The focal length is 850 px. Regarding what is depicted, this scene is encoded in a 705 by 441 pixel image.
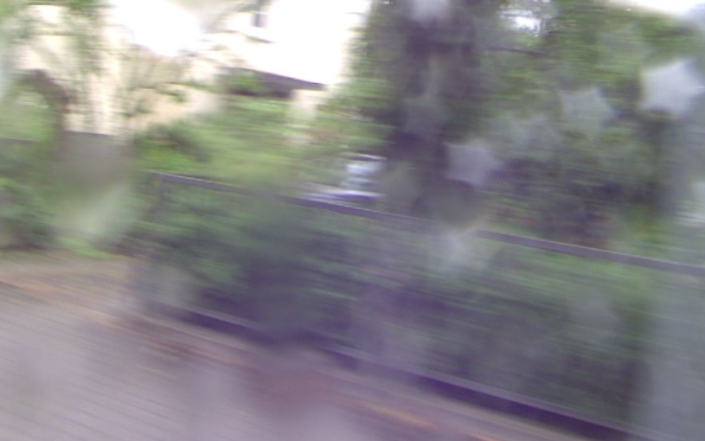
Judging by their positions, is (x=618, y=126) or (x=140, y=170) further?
(x=618, y=126)

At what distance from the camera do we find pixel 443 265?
15.8 feet

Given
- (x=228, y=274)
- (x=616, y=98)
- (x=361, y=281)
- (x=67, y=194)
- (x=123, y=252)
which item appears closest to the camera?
(x=361, y=281)

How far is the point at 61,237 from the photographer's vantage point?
356 inches

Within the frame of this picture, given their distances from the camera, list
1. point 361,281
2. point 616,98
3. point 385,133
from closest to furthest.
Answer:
1. point 361,281
2. point 385,133
3. point 616,98

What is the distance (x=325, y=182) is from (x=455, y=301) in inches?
48.2

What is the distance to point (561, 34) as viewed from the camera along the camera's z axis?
999 cm

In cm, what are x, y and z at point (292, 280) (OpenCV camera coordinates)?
(-35, 34, 512)

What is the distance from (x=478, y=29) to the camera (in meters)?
5.61

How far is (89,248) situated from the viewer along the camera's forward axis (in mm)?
9128

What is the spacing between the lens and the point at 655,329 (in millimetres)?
4059

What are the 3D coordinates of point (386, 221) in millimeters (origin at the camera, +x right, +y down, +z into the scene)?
(229, 1, 5791)

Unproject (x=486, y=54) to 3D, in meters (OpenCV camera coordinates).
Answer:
(0.90, -1.08, 5.65)

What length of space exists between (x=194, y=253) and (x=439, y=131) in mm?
1775

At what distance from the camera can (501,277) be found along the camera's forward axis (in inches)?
179

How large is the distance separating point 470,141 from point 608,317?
1.80m

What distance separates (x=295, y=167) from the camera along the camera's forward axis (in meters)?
5.68

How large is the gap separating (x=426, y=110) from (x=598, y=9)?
156 inches

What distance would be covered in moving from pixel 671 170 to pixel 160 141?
7983 mm

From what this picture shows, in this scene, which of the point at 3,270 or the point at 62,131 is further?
the point at 62,131

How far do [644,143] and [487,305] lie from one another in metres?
9.52

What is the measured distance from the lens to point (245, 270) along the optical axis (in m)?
5.28

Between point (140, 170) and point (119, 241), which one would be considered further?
point (140, 170)
